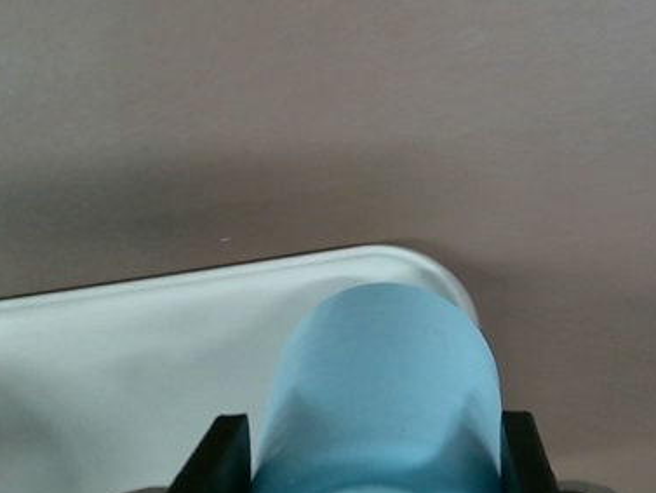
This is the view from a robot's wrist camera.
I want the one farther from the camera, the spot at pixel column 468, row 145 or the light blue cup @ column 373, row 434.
The spot at pixel column 468, row 145

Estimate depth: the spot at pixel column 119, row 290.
Around 9.8 in

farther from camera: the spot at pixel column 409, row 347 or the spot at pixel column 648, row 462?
The spot at pixel column 648, row 462

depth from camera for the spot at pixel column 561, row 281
Around 9.3 in

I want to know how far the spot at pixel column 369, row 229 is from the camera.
Around 9.4 in

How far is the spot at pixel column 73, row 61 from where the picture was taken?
Around 9.2 in

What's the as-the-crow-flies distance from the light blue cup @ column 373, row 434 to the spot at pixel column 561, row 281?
Around 5.1 in

